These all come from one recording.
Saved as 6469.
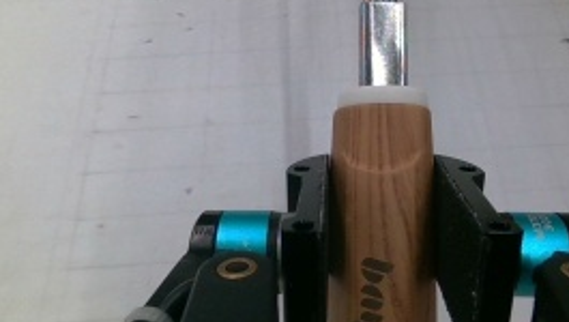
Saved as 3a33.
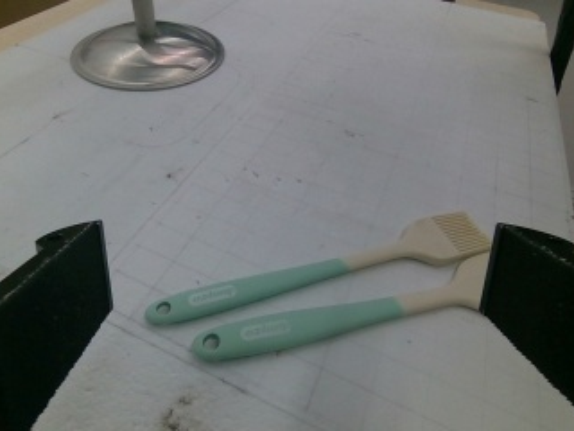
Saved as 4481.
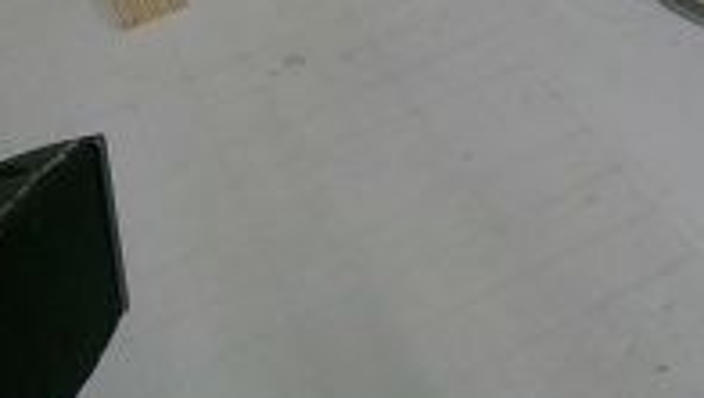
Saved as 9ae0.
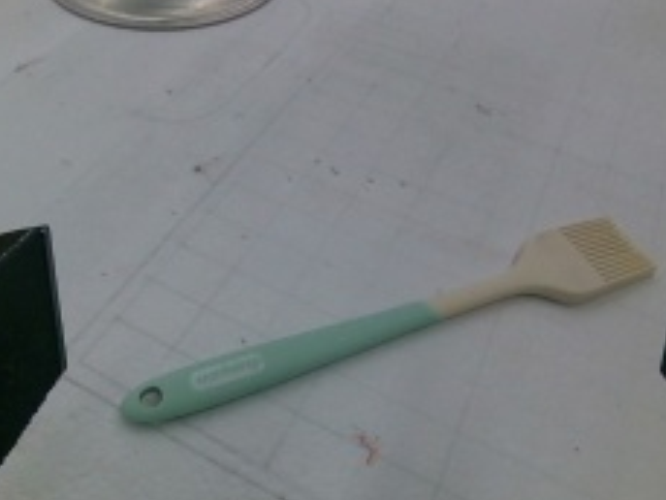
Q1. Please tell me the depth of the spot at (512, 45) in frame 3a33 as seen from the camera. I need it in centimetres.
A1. 48 cm

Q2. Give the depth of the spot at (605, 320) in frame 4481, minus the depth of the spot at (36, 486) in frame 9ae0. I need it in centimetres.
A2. 5 cm

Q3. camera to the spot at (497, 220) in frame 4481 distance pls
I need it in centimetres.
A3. 26 cm

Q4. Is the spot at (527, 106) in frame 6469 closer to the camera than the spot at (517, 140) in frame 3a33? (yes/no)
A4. yes

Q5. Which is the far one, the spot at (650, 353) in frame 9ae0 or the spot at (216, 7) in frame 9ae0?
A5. the spot at (216, 7) in frame 9ae0

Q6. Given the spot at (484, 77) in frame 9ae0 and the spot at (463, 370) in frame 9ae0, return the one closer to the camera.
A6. the spot at (463, 370) in frame 9ae0

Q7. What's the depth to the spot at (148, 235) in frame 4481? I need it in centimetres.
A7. 27 cm

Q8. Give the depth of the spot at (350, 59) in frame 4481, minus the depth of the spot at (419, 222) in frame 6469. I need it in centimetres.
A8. 23 cm

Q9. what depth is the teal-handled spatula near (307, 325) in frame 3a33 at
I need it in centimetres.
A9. 19 cm

